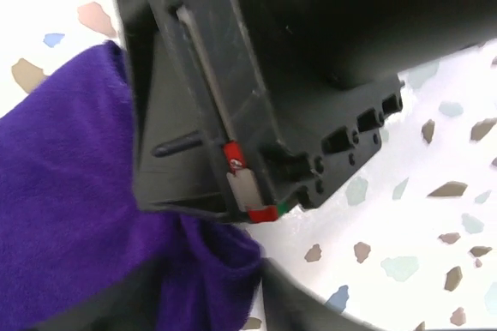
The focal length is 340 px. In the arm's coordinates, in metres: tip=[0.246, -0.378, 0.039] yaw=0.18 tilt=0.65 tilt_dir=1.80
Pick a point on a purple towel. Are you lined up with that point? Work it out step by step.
Purple towel: pixel (48, 227)
Spot straight below the gripper: (209, 263)
Gap right in the image ≈ -0.074 m
Gap up in the image ≈ 0.014 m
Image right, in the arm's axes = (cos(yaw), sin(yaw)) = (cos(0.18), sin(0.18)) = (0.984, 0.179)
Image up, in the arm's axes = (-sin(yaw), cos(yaw)) = (-0.179, 0.984)
Move = gap right × image right + gap up × image up = -0.074 × (0.984, 0.179) + 0.014 × (-0.179, 0.984) = (-0.075, 0.001) m
New position = tip + move = (0.246, -0.378) + (-0.075, 0.001) = (0.171, -0.377) m
Distance to move = √((-0.075)² + 0.001²) = 0.075 m
Lined up (within 0.02 m)? 0.075 ≥ 0.02, so no
